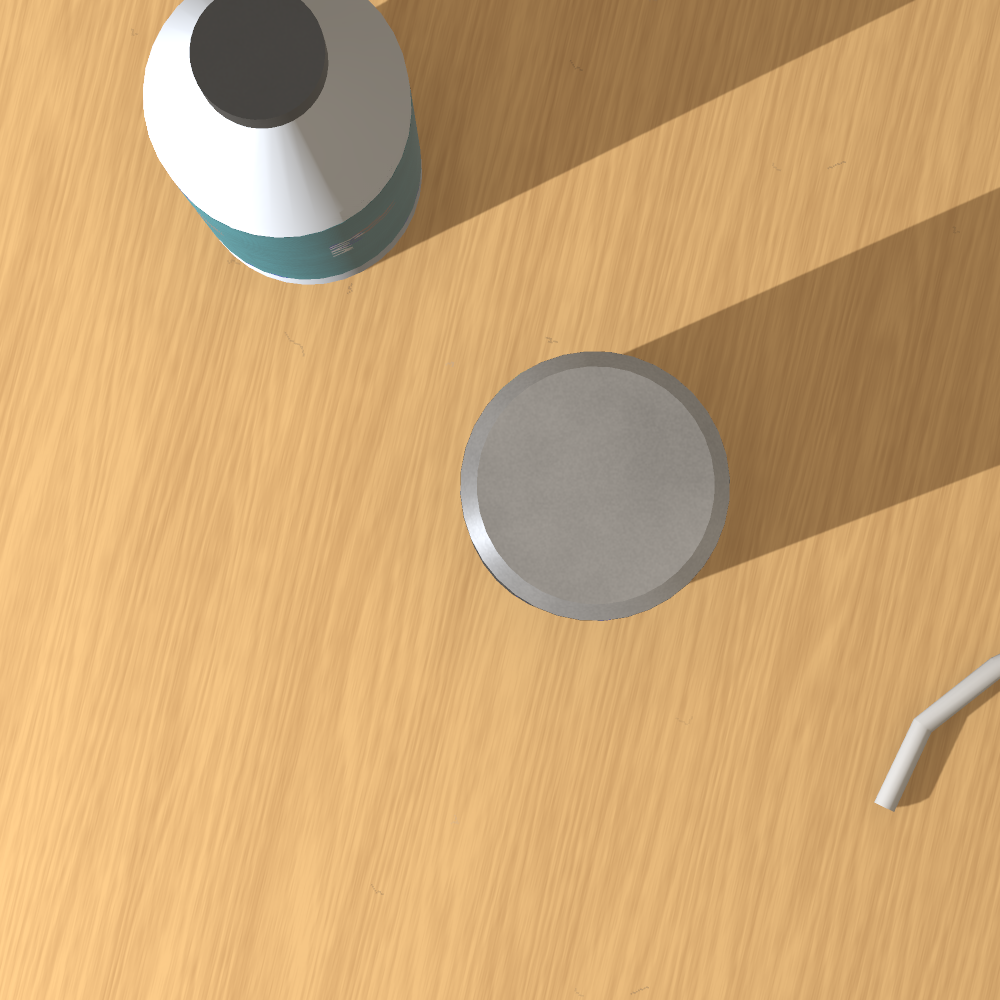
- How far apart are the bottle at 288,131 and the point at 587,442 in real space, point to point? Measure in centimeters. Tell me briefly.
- Roughly 10.9cm in a straight line.
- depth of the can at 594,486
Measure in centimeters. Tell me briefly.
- 74.1cm, roughly.
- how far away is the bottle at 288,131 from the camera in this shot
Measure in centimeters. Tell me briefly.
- Depth: 69.6cm.
